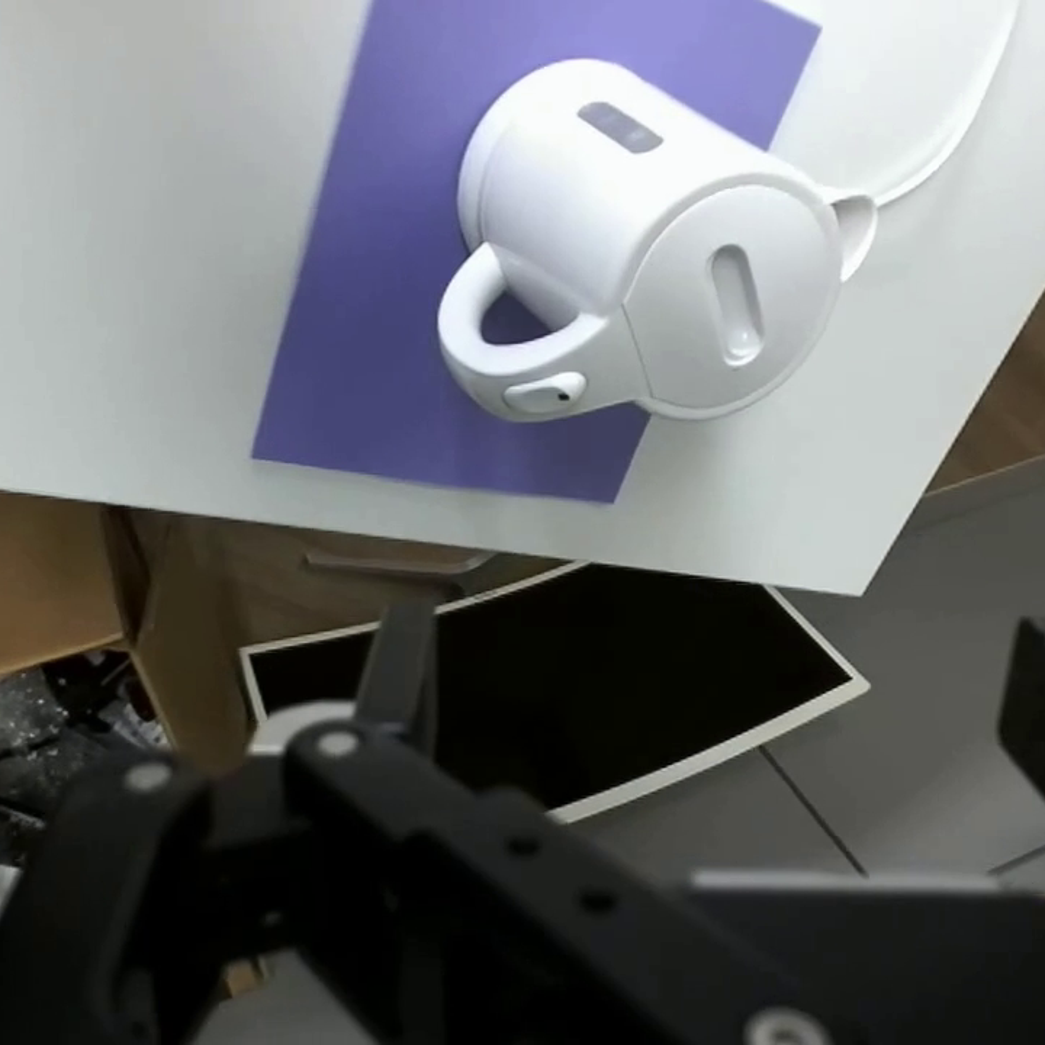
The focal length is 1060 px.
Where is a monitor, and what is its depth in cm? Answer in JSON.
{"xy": [610, 669], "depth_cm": 149.5}
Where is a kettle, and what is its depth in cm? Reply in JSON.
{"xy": [610, 219], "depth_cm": 45.3}
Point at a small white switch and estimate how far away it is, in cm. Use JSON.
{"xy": [547, 394], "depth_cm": 47.1}
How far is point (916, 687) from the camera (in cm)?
157.0
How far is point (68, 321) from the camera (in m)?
0.54
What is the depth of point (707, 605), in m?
1.58
